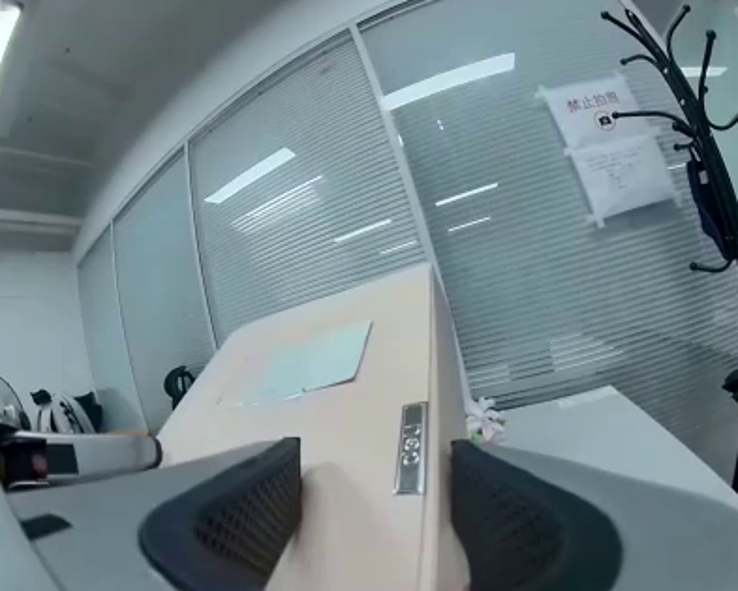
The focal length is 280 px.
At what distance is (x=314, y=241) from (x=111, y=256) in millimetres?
1911

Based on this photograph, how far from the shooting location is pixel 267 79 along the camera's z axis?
44.18 inches

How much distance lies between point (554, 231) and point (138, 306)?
2.228m

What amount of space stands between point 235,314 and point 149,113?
5.949 ft

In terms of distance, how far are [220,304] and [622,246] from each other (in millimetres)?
1556

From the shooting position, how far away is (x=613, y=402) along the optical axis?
0.568 metres

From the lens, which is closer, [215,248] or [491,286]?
[491,286]

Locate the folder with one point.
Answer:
(335, 453)

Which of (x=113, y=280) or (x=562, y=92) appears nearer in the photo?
(x=562, y=92)

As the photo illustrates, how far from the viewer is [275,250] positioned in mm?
1108

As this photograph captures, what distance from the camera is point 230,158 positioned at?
121.3 cm

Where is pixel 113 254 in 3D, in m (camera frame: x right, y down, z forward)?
(-1.942, -0.326, 1.723)

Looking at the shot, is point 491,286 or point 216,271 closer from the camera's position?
point 491,286

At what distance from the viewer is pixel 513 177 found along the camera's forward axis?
77.5 cm

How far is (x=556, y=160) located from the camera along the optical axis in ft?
2.357

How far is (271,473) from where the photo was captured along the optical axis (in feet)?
0.278

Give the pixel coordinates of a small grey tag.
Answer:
(412, 453)

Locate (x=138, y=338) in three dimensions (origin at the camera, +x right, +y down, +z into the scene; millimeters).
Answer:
(-1534, 278, 1567)

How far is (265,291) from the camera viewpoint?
1.129m
